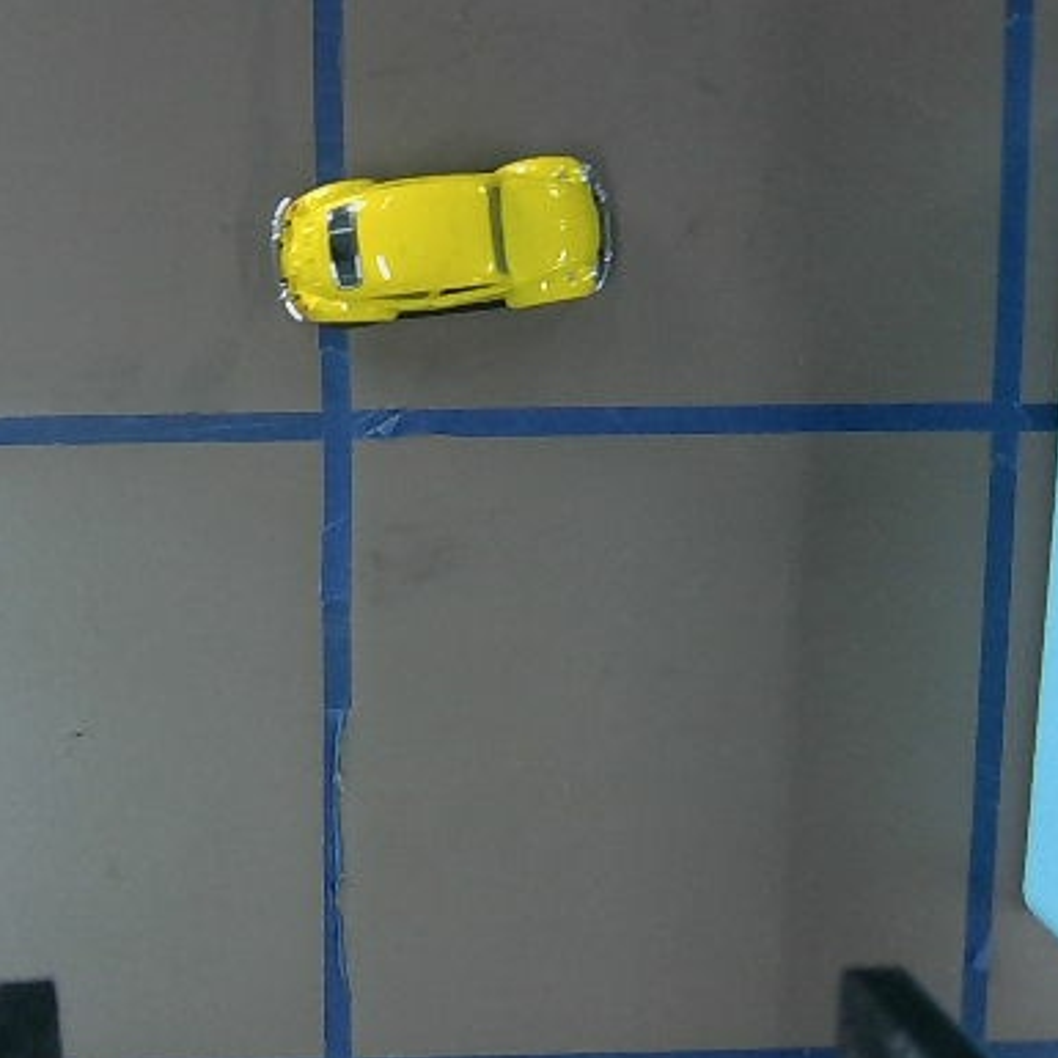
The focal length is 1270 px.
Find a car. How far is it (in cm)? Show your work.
Position in the image: (515, 237)
Endpoints: (278, 262), (608, 222)
Apparent size = sqrt((608 - 278)**2 + (262 - 222)**2) = 332 px
Actual size ~ 11.1 cm
Distance from the camera = focal length * actual size / apparent size = 1270 * 11.1 / 332 = 42.5 cm
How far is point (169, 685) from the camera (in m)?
0.458
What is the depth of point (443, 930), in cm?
47.1
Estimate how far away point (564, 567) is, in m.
0.457
